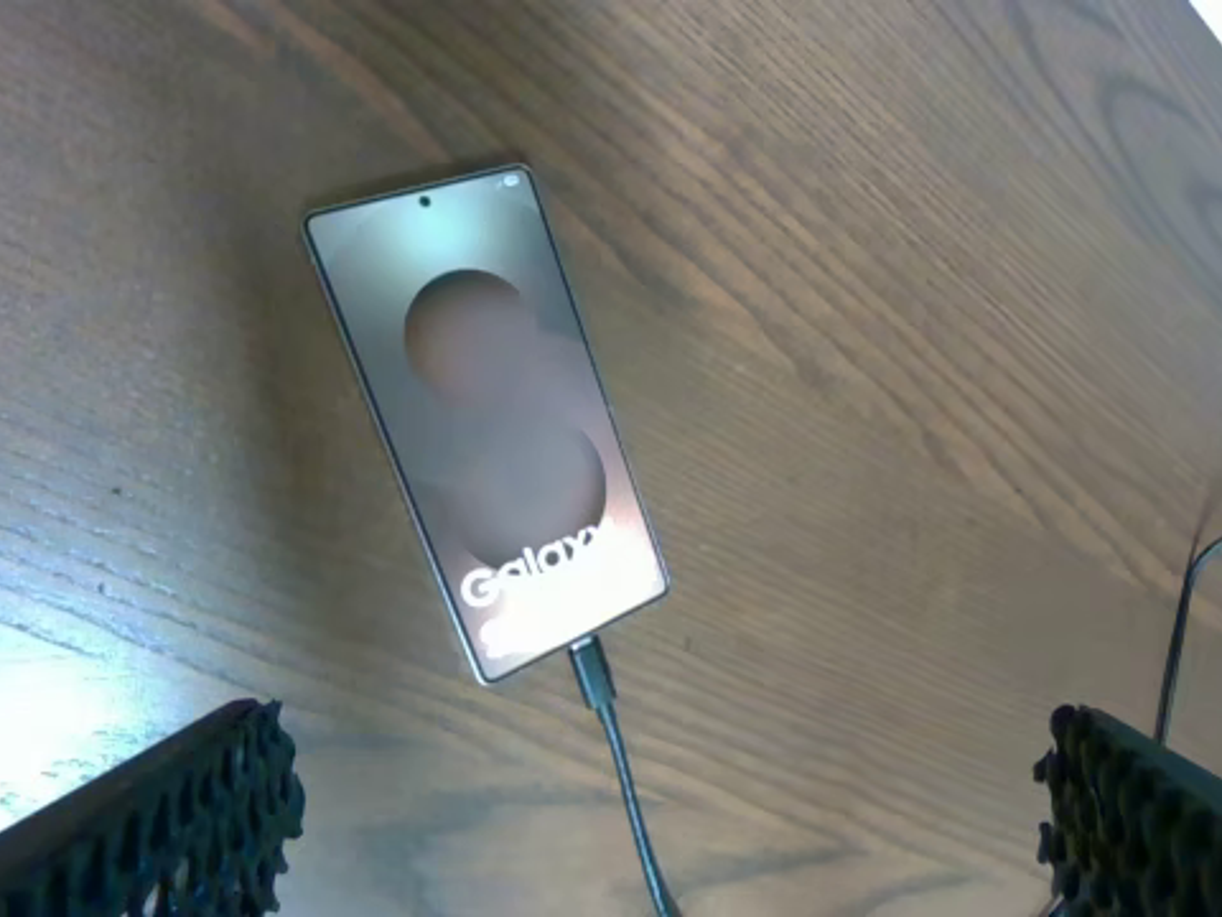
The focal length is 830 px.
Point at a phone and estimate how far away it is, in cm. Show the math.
Location: (436, 253)
Edges: (411, 189), (582, 636)
Span in the image = √((582 − 411)² + (636 − 189)²) = 479 px
Real span ≈ 16.0 cm
Distance = focal length × real span / span in the image = 830 × 16.0 / 479 = 27.7 cm
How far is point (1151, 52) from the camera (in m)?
0.489
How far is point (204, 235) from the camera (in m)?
0.240
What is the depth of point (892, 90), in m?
0.379
